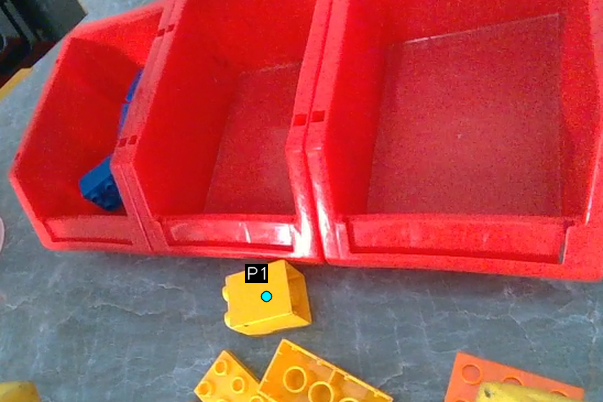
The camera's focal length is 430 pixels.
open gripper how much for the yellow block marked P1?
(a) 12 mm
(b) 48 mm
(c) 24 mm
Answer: (b)
